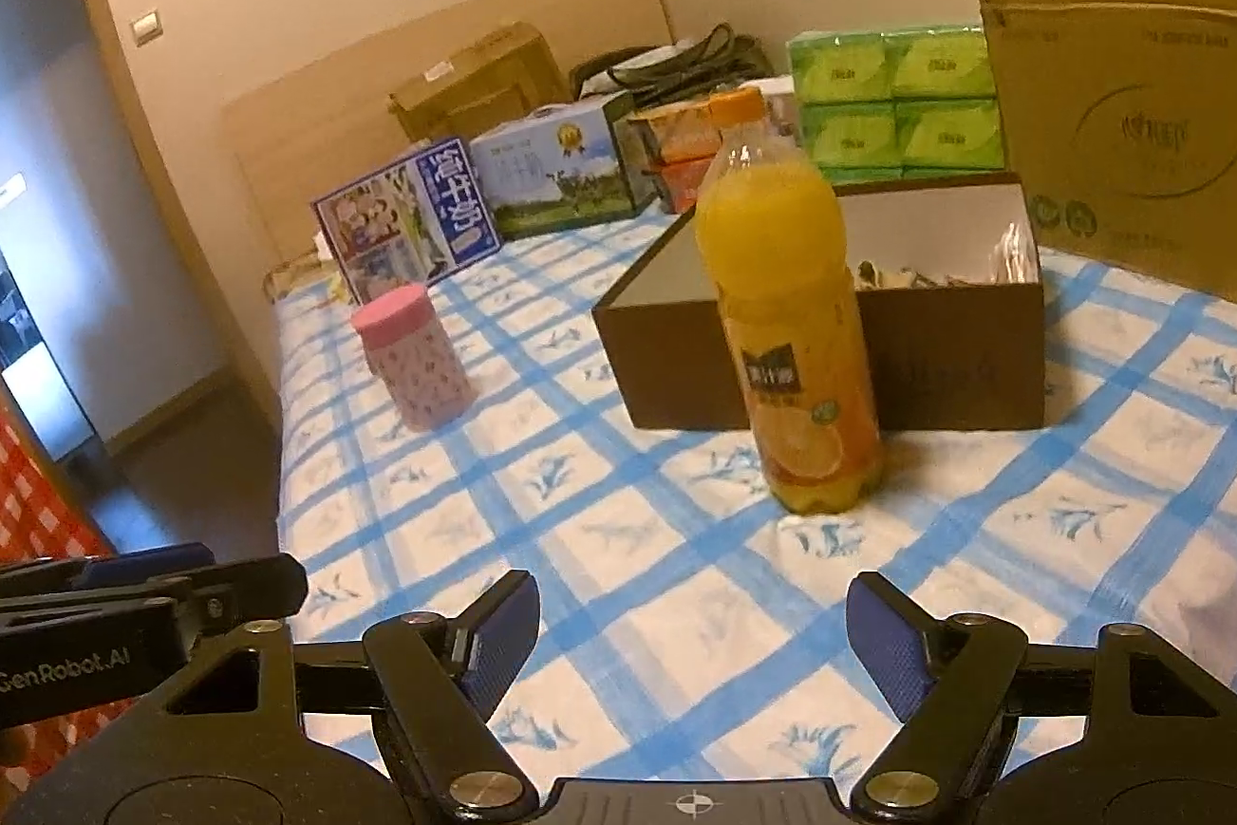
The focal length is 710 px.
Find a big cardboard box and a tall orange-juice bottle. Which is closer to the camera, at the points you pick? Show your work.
Big cardboard box: pixel (1188, 60), depth ≈ 43.5 cm
Tall orange-juice bottle: pixel (771, 235), depth ≈ 37.8 cm
Depths: 37.8 < 43.5
Answer: tall orange-juice bottle
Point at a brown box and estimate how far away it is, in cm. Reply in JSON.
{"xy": [486, 85], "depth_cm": 159.6}
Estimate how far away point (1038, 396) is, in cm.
46.0
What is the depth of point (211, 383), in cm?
256.9
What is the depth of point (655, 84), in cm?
157.8
